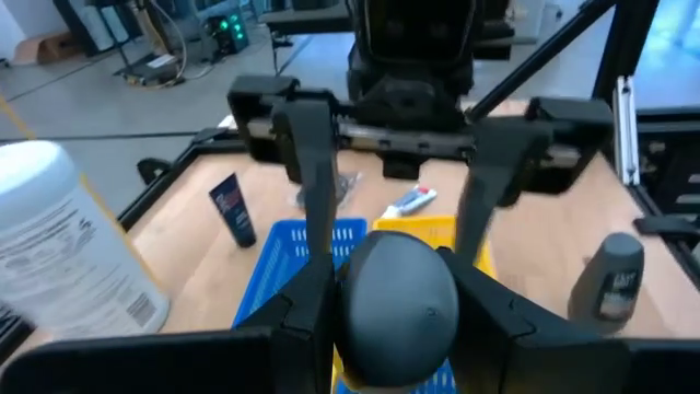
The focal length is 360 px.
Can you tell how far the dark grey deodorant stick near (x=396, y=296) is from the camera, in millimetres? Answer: 62 mm.
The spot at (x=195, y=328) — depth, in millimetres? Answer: 390 mm.
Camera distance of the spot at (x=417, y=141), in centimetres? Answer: 18.4 cm.
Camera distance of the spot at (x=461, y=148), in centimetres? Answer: 18.2 cm.
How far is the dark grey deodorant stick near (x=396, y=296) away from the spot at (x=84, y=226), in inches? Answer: 13.5 in.
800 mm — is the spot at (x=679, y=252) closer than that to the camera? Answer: Yes.
